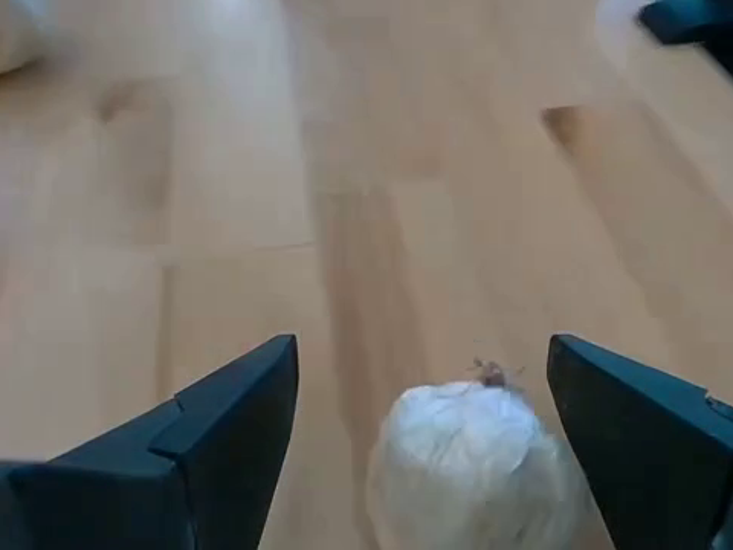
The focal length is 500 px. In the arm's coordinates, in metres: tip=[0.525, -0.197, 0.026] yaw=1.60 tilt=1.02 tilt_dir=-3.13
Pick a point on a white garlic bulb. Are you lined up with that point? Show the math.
White garlic bulb: pixel (468, 474)
Spot straight below the gripper: (416, 405)
Error right in the picture: about 0.004 m
Error up in the picture: about -0.027 m
Picture right, in the arm's axes = (cos(yaw), sin(yaw)) = (cos(1.60), sin(1.60)) = (-0.029, 1.000)
Picture up, in the arm's axes = (-sin(yaw), cos(yaw)) = (-1.000, -0.029)
Move = error right * picture right + error up * picture up = 0.004 * (-0.029, 1.000) + (-0.027) * (-1.000, -0.029) = (0.027, 0.005) m
New position = tip + move = (0.525, -0.197) + (0.027, 0.005) = (0.552, -0.192) m
Distance to move = sqrt(0.027^2 + 0.005^2) = 0.027 m
Lined up (within 0.02 m)? 0.027 >= 0.02, so no
